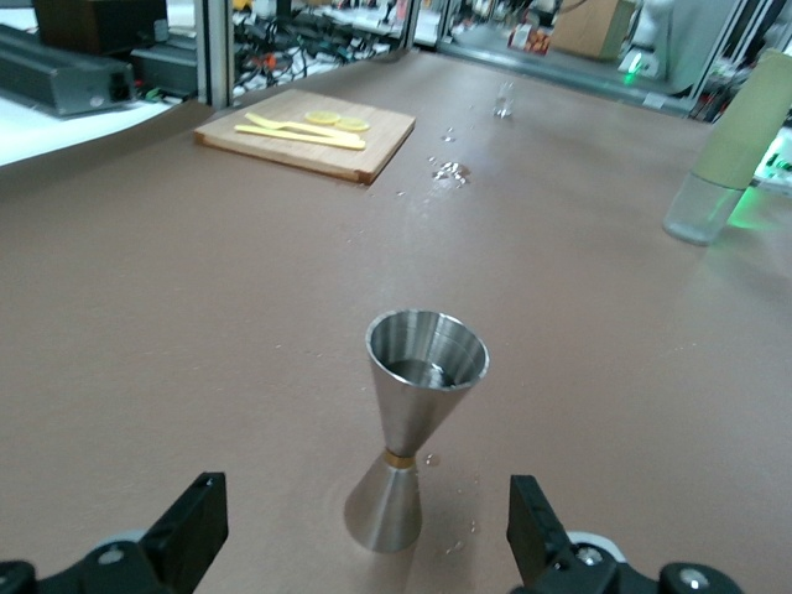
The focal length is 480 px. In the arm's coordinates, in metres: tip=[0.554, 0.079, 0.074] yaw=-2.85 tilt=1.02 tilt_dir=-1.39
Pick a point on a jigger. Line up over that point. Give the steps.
Jigger: at (430, 359)
Where the gripper would land: (348, 588)
Offset right in the image ≈ 0.022 m
Offset up in the image ≈ 0.055 m
Image right, in the arm's axes = (cos(yaw), sin(yaw)) = (cos(-2.85), sin(-2.85)) = (-0.958, -0.287)
Image up, in the arm's axes = (-sin(yaw), cos(yaw)) = (0.287, -0.958)
Move = offset right · image right + offset up · image up = 0.022 · (-0.958, -0.287) + 0.055 · (0.287, -0.958) = (-0.005, -0.059) m
New position = tip + move = (0.554, 0.079) + (-0.005, -0.059) = (0.549, 0.020) m
Length of the move = √((-0.005)² + (-0.059)²) = 0.059 m
Already lined up (within 0.02 m)? 0.059 ≥ 0.02, so no
